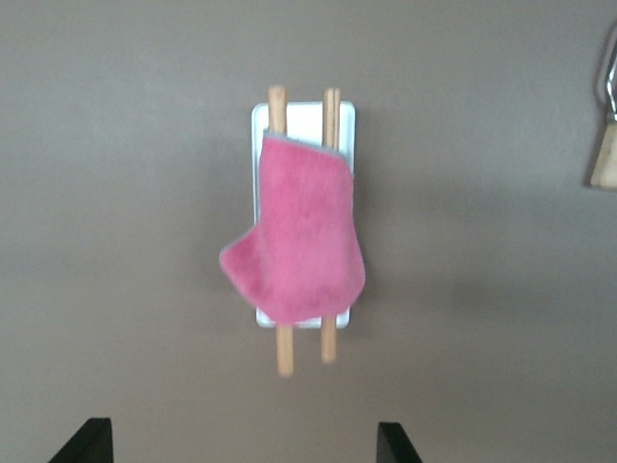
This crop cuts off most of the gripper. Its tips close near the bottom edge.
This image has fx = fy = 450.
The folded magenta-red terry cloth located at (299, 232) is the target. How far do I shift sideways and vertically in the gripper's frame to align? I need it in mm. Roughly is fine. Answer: right by 31 mm, up by 81 mm
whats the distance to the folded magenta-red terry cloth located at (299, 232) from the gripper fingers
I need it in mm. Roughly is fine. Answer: approx. 234 mm
